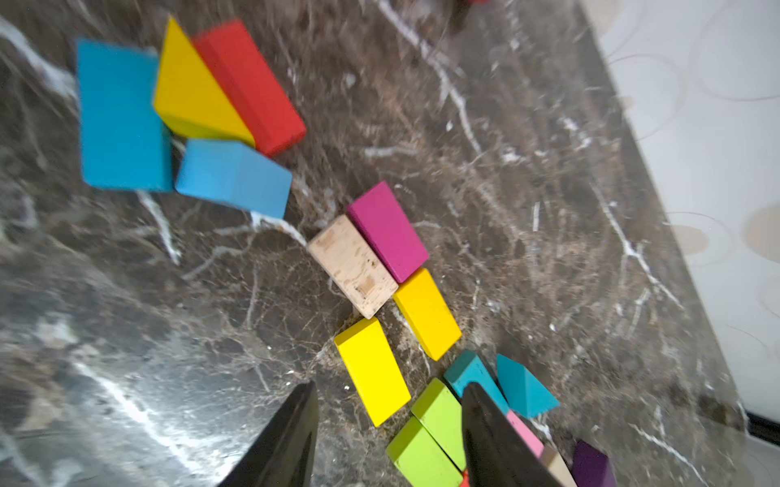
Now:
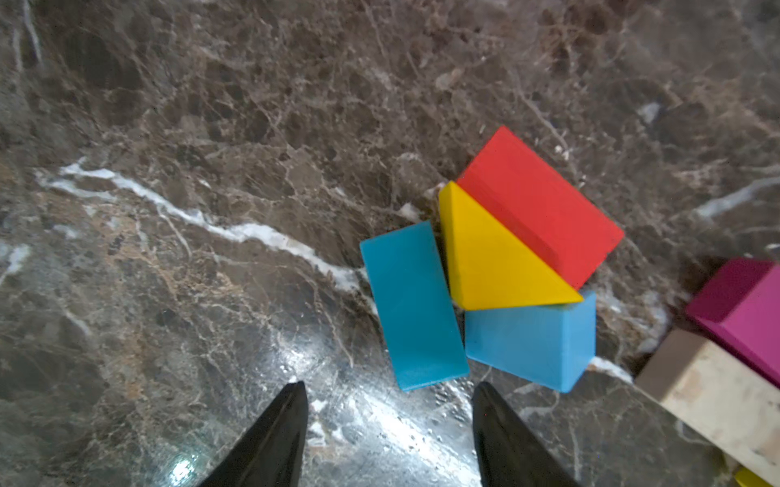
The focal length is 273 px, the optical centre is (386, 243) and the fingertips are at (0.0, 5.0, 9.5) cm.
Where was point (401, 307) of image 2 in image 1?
[108, 109]
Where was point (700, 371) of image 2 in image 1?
[334, 231]
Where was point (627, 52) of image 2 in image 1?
[343, 39]
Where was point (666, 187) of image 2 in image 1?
[350, 128]
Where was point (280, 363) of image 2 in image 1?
out of view
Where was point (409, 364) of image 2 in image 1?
[101, 160]
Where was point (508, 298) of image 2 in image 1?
[196, 116]
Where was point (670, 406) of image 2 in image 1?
[314, 250]
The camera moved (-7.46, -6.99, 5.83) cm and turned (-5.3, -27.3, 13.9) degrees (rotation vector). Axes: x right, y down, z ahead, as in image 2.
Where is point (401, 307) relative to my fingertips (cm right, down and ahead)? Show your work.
In image 1: (108, 109)
Lens distortion: small, but non-square pixels can throw off triangulation
Depth ~ 10.8 cm
Right of the camera = (x - centre x) * depth / focal length = (401 - 386) * 10.8 / 273 = 0.6 cm
Down from the camera = (y - centre y) * depth / focal length = (307 - 243) * 10.8 / 273 = 2.5 cm
From the fingertips = (right, down, depth) - fingertips = (0.6, 2.5, 10.8) - (0.0, 5.0, 9.5) = (0.6, -2.5, 1.3) cm
Between the fingers? no
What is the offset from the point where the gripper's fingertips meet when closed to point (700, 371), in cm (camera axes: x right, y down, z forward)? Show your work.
In image 1: (334, 231)
Lens distortion: small
Corrected for the turn = (334, 231) rotated by (5.3, 27.3, -13.9) degrees = (461, 202)
Disparity in x = 461 - 700 = -239 px
Pixels from centre = 461 - 386 = 75 px
Depth = (focal length * move right - pixels from centre * move ahead) / disparity = (273 * (-7.46) - 75 * 5.83) / (-239) = (-2036.58 - 437.25) / (-239) = -2473.83 / (-239) = 10.4 cm
Right of the camera ~ 12.0 cm
Down from the camera ~ 4.6 cm
From the fingertips = (right, down, depth) - fingertips = (12.0, 4.6, 10.4) - (0.0, 5.0, 9.5) = (12.0, -0.4, 0.9) cm
Between the fingers? no
